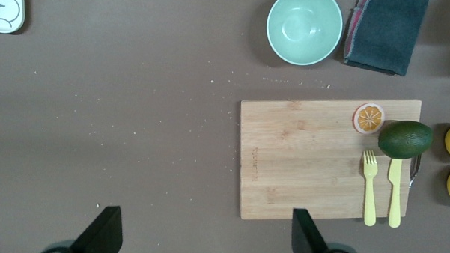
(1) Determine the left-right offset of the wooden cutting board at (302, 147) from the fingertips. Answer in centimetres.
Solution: The sideways correction needed to align the end effector with the wooden cutting board at (302, 147) is 15.2 centimetres to the right.
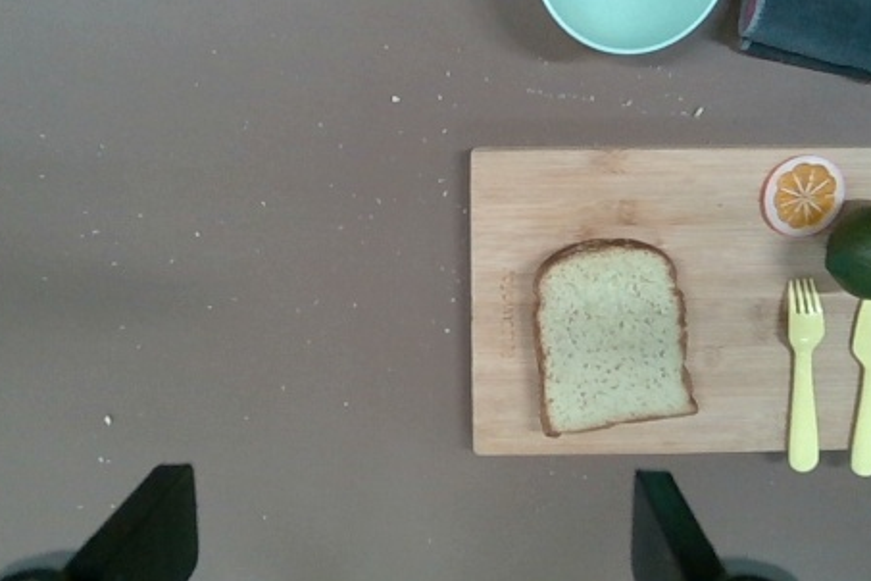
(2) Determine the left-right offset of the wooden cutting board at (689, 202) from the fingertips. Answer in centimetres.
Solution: The sideways correction needed to align the end effector with the wooden cutting board at (689, 202) is 16.9 centimetres to the right.
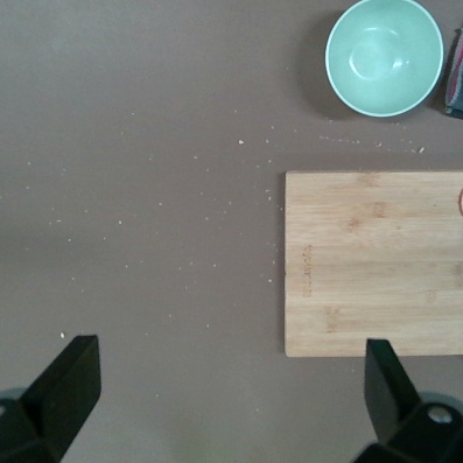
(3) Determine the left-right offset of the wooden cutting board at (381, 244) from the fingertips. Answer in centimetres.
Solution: The sideways correction needed to align the end effector with the wooden cutting board at (381, 244) is 15.2 centimetres to the right.
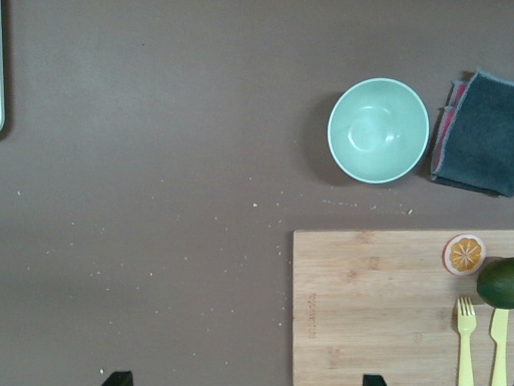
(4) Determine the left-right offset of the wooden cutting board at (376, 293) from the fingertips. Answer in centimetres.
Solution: The sideways correction needed to align the end effector with the wooden cutting board at (376, 293) is 15.2 centimetres to the right.
